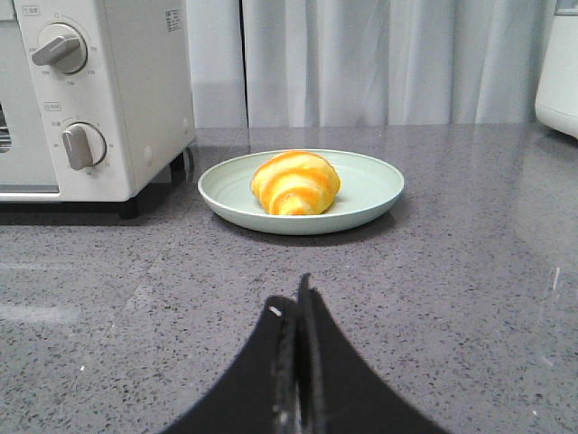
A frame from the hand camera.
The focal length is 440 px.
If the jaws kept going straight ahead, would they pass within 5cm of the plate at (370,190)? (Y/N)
N

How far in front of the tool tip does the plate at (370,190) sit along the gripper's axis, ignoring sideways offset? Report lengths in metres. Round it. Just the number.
0.33

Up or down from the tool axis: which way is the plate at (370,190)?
down

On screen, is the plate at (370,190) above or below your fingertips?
above

